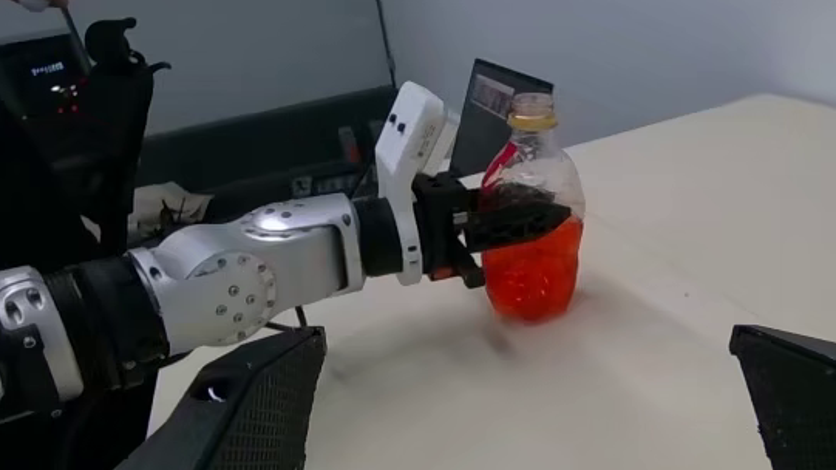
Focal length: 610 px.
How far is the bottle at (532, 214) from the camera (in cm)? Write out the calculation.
True size ≈ 15.2 cm
Opposite edges: (532, 95), (532, 322)
Size in pixels = 322 - 95 = 227 px
Distance = focal length · true size / size in pixels = 610 · 15.2 / 227 = 40.8 cm
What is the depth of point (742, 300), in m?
0.416
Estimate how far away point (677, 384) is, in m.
0.355
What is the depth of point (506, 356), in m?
0.402
